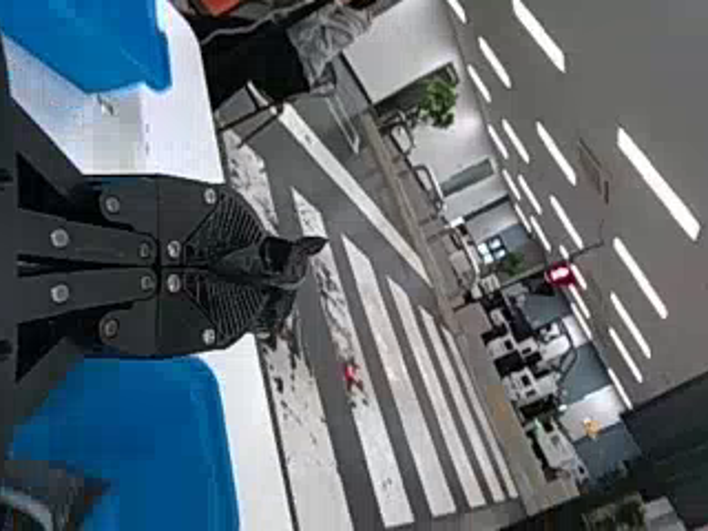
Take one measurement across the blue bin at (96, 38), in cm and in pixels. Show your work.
Physical span: about 13.8 cm
Opposite edges: (23, 46), (167, 46)
Span in the image = 167 - 23 = 144 px
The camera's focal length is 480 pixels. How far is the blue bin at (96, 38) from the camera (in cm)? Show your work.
Depth = focal length * physical span / span in the image = 480 * 13.8 / 144 = 46.0 cm
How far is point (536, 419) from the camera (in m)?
8.89
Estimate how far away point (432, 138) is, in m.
8.21
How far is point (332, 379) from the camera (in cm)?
254.3
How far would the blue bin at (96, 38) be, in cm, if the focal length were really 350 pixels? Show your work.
Depth = focal length * physical span / span in the image = 350 * 13.8 / 144 = 33.5 cm
